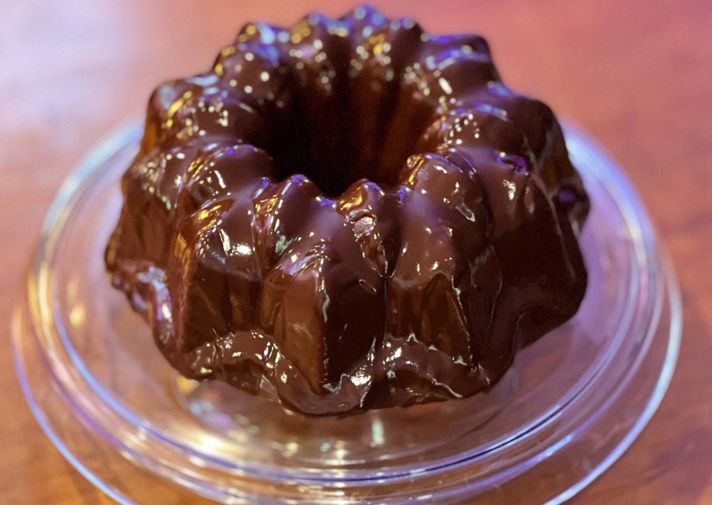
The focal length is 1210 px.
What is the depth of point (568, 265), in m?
0.630
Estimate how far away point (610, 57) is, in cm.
89.4
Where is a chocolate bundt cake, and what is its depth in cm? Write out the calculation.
Position in the image: (351, 217)
Edges: (123, 217), (582, 220)
Apparent size = √((582 − 123)² + (220 − 217)²) = 459 px
Physical size ≈ 23.5 cm
Depth = focal length × physical size ÷ apparent size = 1210 × 23.5 ÷ 459 = 61.9 cm
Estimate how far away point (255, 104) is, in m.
0.667
